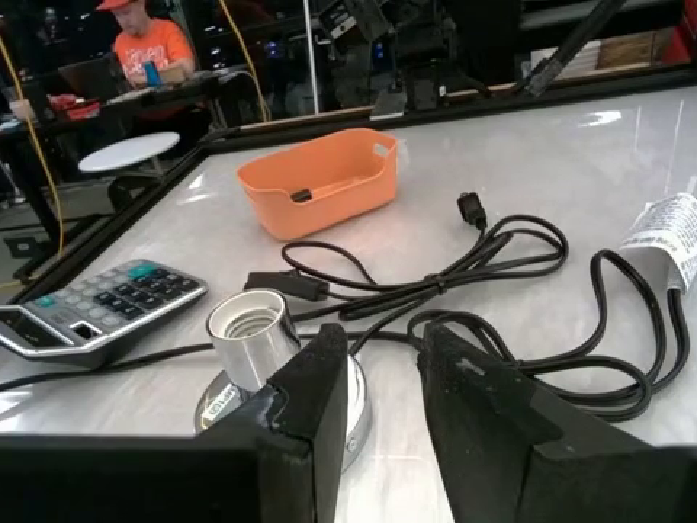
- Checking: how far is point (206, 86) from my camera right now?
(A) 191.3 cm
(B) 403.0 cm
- (A) 191.3 cm
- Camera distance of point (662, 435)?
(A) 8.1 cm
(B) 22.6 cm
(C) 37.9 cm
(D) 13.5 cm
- (B) 22.6 cm
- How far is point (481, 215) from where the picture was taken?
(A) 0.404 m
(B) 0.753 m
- (A) 0.404 m
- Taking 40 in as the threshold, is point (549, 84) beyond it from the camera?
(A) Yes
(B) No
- (B) No
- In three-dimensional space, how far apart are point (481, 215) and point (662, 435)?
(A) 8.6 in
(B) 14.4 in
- (A) 8.6 in
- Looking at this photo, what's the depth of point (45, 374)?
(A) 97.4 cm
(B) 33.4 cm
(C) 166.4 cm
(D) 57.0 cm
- (B) 33.4 cm
